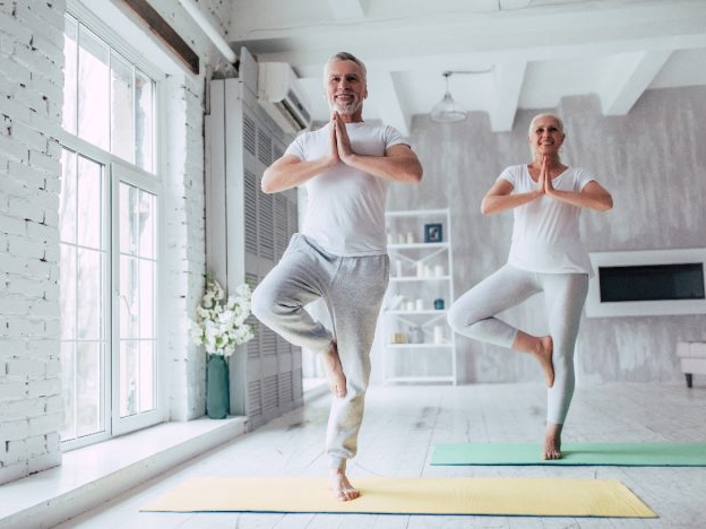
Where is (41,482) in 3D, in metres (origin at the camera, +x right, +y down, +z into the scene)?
(-1.10, 0.77, 2.47)

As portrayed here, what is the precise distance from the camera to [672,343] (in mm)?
7220

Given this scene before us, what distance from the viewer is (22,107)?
2.64 metres

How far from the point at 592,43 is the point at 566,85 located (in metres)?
2.17

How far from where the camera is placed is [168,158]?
429 centimetres

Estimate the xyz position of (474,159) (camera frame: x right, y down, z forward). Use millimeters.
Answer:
(1367, -1176, 7820)

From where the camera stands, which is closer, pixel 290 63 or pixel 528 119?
pixel 290 63

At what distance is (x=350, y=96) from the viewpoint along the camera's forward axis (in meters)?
2.48

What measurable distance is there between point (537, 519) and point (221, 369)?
2.54 m

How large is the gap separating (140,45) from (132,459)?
7.54 ft

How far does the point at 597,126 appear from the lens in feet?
24.9

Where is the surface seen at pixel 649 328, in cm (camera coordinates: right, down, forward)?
(310, 67, 726)

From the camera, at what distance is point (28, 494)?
2273 millimetres

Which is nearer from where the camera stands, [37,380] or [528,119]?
[37,380]

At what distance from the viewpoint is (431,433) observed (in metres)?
3.94

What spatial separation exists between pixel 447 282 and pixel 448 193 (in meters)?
0.99

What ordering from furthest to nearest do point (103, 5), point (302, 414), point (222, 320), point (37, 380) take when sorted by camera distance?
point (302, 414)
point (222, 320)
point (103, 5)
point (37, 380)

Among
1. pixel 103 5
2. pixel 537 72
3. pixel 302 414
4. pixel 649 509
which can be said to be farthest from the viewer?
pixel 537 72

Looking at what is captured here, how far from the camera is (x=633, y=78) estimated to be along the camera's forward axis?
641cm

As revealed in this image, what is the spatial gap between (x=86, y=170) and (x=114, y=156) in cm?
26

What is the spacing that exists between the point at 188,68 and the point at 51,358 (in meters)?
2.25

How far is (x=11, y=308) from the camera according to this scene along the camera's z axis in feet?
8.29

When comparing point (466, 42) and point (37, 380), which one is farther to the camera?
point (466, 42)
